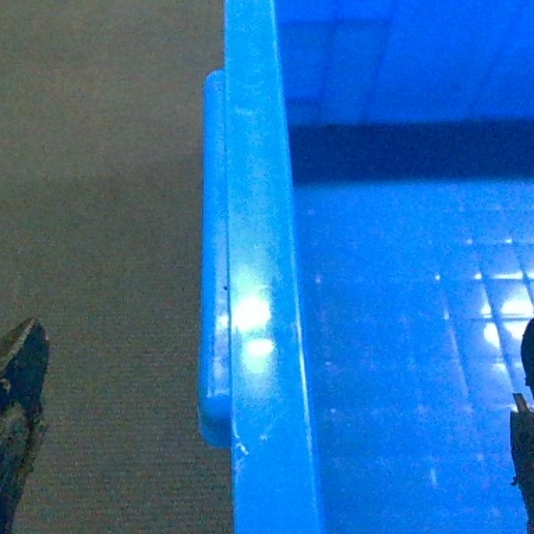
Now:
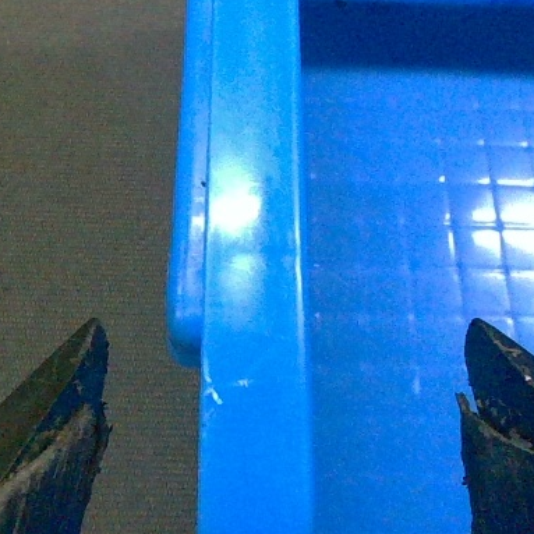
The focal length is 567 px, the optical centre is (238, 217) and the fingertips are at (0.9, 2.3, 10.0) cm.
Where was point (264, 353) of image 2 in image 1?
[278, 414]
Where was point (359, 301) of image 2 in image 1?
[370, 395]
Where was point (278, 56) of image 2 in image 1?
[276, 190]
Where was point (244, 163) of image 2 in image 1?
[255, 271]
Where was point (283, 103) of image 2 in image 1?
[282, 224]
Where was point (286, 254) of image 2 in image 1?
[291, 337]
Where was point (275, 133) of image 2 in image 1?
[277, 247]
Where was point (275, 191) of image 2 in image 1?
[280, 291]
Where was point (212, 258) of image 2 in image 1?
[235, 343]
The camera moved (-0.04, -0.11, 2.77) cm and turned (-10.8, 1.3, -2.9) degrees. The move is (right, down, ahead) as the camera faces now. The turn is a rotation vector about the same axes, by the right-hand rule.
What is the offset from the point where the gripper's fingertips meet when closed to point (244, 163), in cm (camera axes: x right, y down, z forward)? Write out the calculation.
Same point in image 1: (255, 271)
Lens distortion: small
With the camera's turn undone = (255, 271) rotated by (10.8, -1.3, 2.9) degrees = (242, 164)
Parallax in x = 242 − 244 = -2 px, too small to triangulate
Depth ≈ 8.5 cm
Right of the camera = (x − centre x) × depth / focal length = (244 − 238) × 8.5 / 567 = 0.1 cm
Down from the camera = (y − centre y) × depth / focal length = (163 − 217) × 8.5 / 567 = -0.8 cm
Offset = (right, down, depth) − fingertips = (0.1, -0.8, 8.5) − (0.9, 2.3, 10.0) = (-0.8, -3.1, -1.5) cm
Between the fingers? no
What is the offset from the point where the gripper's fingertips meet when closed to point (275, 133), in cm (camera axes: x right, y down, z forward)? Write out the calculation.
Same point in image 1: (277, 247)
Lens distortion: small, but the point shifts too little to triangulate reliably
Depth ≈ 8.6 cm
Right of the camera = (x − centre x) × depth / focal length = (275 − 238) × 8.6 / 567 = 0.6 cm
Down from the camera = (y − centre y) × depth / focal length = (133 − 217) × 8.6 / 567 = -1.3 cm
Offset = (right, down, depth) − fingertips = (0.6, -1.3, 8.6) − (0.9, 2.3, 10.0) = (-0.3, -3.6, -1.4) cm
Between the fingers? no
